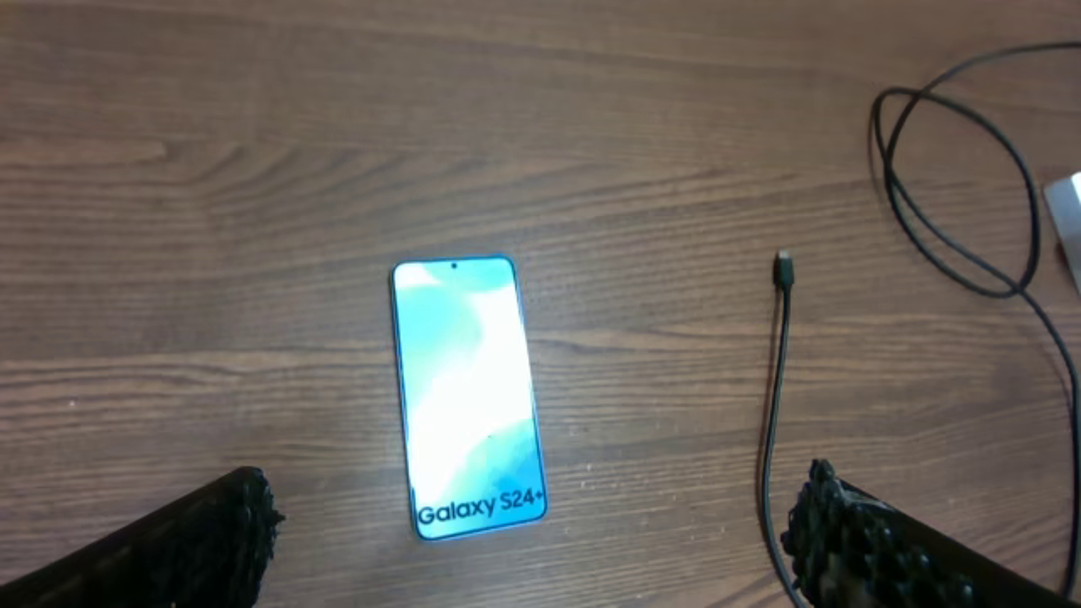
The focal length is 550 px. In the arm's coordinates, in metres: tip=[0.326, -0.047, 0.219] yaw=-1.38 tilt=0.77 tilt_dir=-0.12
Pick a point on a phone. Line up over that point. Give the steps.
Phone: at (475, 461)
Going straight down, the gripper lands at: (425, 470)
Gap right in the image ~ 0.027 m
Gap up in the image ~ 0.005 m
Image right, in the arm's axes = (cos(yaw), sin(yaw)) = (cos(-1.38), sin(-1.38)) = (0.190, -0.982)
Image up, in the arm's axes = (-sin(yaw), cos(yaw)) = (0.982, 0.190)
Move = gap right * image right + gap up * image up = 0.027 * (0.190, -0.982) + 0.005 * (0.982, 0.190) = (0.010, -0.026) m
New position = tip + move = (0.326, -0.047) + (0.010, -0.026) = (0.336, -0.073) m
Length of the move = sqrt(0.010**2 + (-0.026)**2) = 0.028 m
Already lined up (within 0.02 m)? 0.028 >= 0.02, so no
